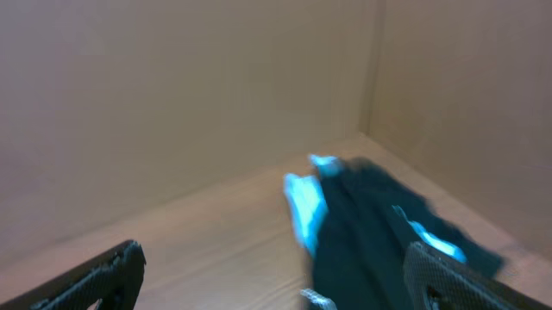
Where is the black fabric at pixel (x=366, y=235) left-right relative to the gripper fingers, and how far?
14.8 centimeters to the right.

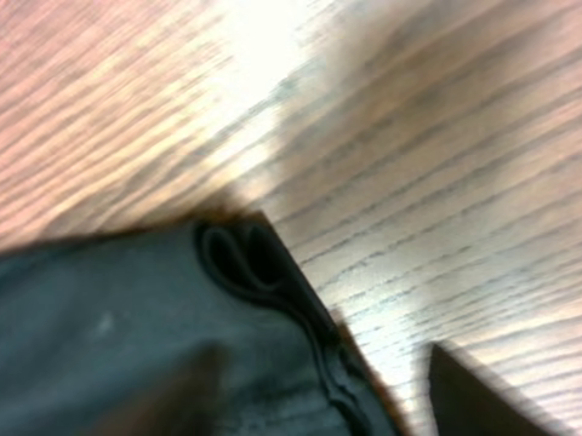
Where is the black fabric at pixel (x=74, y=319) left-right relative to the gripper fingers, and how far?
10.8 centimeters to the left.

